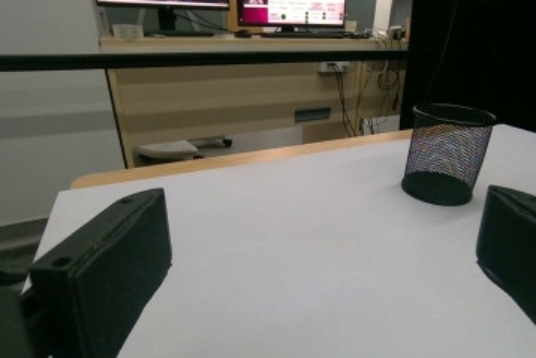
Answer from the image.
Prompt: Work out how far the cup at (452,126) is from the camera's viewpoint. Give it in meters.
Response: 0.329m

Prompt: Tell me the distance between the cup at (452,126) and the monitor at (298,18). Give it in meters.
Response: 1.654m

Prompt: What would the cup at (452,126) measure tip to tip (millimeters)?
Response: 125mm

